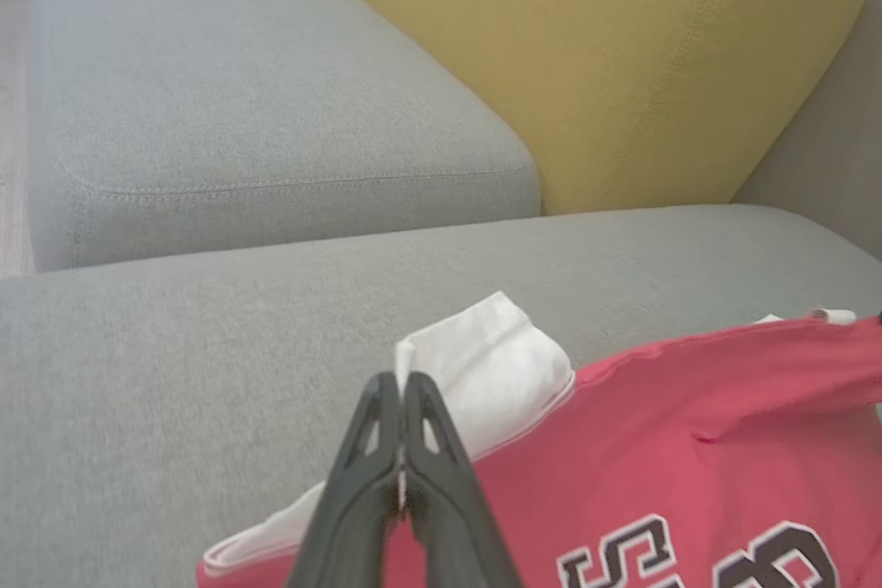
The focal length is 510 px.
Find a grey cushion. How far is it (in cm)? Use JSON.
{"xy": [249, 122], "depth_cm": 50.3}
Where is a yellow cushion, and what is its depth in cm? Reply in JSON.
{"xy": [642, 52], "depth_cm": 54.8}
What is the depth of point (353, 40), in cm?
70.8
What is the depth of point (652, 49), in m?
0.540
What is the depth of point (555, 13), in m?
0.633
